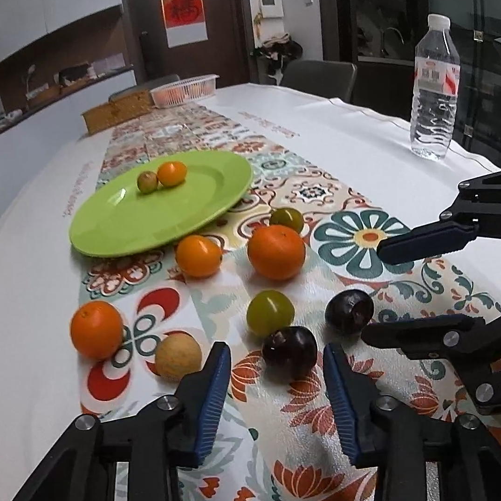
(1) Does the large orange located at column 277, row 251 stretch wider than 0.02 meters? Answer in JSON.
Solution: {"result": true}
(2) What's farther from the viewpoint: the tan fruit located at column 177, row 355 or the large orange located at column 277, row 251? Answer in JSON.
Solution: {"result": "large orange"}
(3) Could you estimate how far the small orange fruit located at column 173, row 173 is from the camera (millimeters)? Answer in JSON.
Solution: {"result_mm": 303}
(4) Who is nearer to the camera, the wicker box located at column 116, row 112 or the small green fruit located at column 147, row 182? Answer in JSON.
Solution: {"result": "small green fruit"}
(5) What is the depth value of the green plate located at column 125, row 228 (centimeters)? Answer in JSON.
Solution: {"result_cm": 26.3}
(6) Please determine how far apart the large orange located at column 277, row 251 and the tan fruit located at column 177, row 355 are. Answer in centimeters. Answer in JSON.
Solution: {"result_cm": 8.7}
